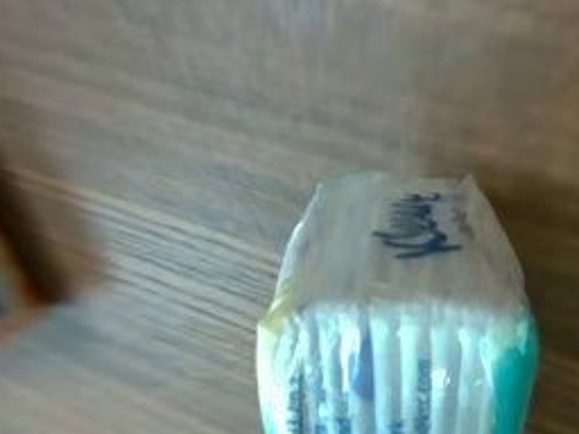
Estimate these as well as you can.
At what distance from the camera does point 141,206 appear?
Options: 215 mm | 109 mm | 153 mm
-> 153 mm
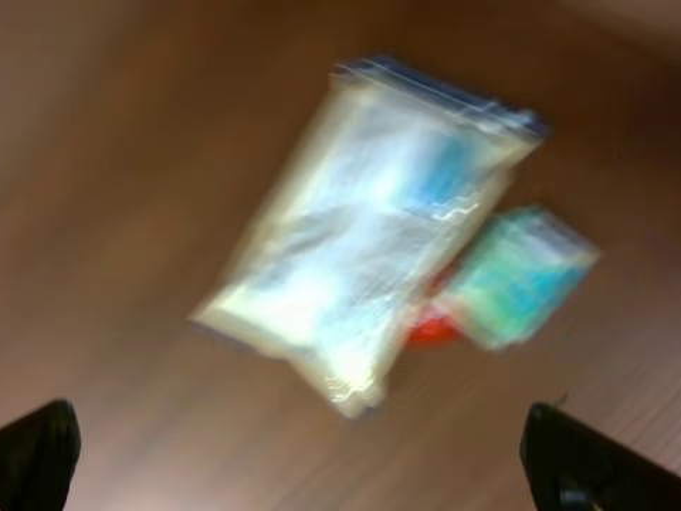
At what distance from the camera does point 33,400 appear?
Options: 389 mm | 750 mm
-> 389 mm
